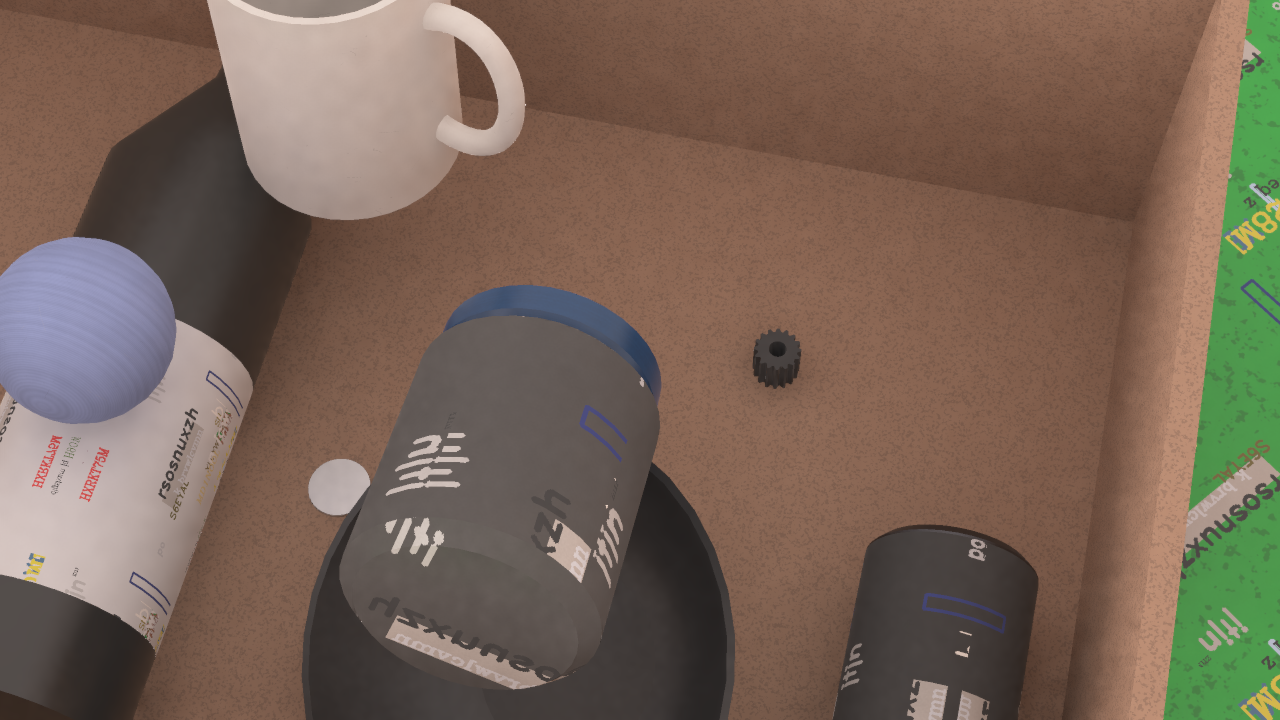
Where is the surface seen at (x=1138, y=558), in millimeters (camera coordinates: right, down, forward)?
(161, 64, 674)

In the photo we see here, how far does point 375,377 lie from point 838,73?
231 millimetres

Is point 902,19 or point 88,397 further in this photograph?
point 902,19

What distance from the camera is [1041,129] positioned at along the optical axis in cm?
86.3

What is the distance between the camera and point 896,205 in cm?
91.0

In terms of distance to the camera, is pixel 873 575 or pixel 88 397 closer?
pixel 88 397

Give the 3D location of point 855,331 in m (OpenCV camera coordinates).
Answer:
(0.091, -0.012, 0.880)

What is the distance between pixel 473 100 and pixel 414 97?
17.1 centimetres

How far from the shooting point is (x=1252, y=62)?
948mm

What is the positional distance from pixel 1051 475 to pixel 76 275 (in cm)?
39.1

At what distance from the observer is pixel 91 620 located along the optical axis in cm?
74.0

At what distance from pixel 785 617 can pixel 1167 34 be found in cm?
26.8

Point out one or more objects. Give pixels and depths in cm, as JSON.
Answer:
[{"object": "ball", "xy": [83, 330], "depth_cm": 71.3}, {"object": "bottle", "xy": [155, 461], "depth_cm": 77.0}]

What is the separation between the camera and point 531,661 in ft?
2.152

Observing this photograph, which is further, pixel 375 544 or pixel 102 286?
pixel 102 286

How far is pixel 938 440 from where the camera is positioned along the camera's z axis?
855 mm

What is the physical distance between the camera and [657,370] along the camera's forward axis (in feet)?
2.320

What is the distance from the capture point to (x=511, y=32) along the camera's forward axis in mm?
890
